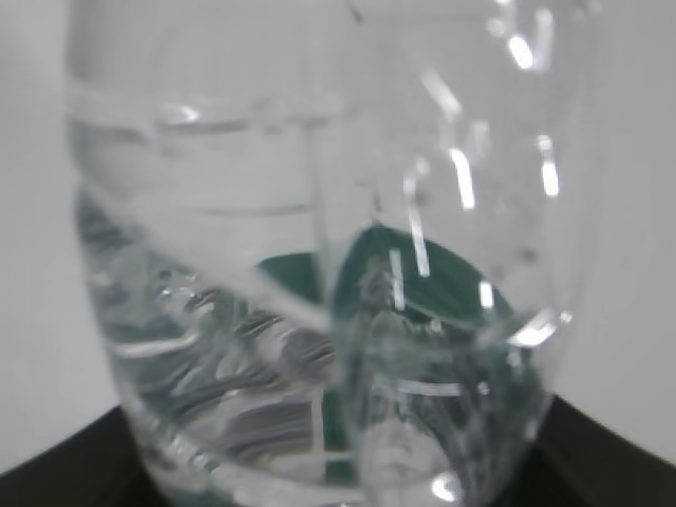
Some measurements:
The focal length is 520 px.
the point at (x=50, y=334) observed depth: 0.272 m
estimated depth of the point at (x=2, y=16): 0.267 m
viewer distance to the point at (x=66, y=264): 0.285 m
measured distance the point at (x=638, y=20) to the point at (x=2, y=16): 0.345 m
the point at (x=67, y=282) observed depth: 0.283 m
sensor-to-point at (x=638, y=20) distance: 0.298 m
